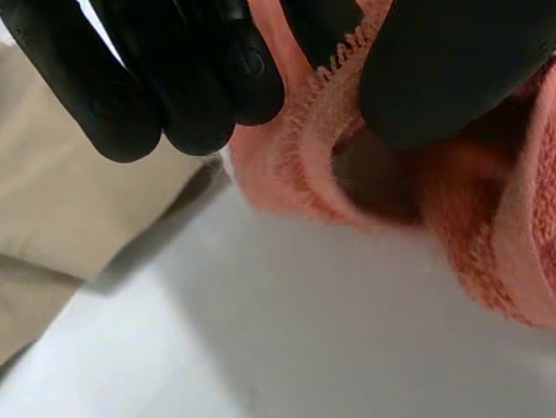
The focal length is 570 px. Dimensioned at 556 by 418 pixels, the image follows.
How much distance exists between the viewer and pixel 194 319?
20.0cm

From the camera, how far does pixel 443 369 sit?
160 millimetres

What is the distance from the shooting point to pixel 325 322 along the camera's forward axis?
0.596 ft

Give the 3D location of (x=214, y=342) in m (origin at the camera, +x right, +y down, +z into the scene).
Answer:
(-0.021, 0.044, 0.193)

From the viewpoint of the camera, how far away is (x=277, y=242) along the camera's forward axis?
0.204m

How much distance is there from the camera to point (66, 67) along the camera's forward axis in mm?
110

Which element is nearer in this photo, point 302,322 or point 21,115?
point 302,322

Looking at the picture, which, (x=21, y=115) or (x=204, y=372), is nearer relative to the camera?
(x=204, y=372)

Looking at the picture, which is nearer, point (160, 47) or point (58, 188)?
point (160, 47)

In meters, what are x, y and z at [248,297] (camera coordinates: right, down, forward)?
(-0.010, 0.030, 0.197)

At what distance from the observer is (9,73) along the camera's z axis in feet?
0.996

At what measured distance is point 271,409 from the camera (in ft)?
0.573

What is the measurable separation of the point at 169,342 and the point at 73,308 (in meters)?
0.050

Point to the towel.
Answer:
[523,185]

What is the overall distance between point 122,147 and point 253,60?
0.034 meters

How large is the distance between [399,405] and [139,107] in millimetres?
106

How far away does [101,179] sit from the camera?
239mm

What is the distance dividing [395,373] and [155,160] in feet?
0.420
